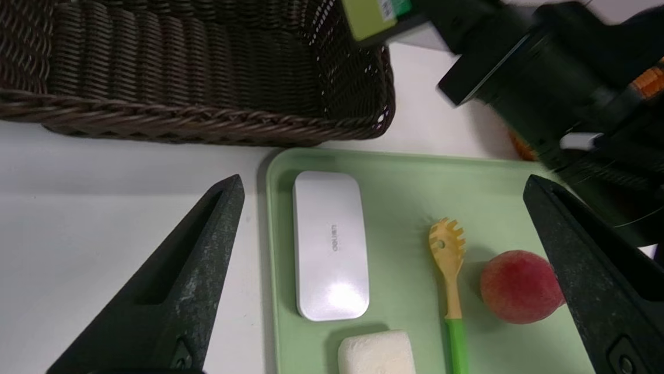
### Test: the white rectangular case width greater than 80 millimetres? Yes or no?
no

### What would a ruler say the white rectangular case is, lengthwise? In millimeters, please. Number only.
129

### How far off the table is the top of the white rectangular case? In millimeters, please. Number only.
36

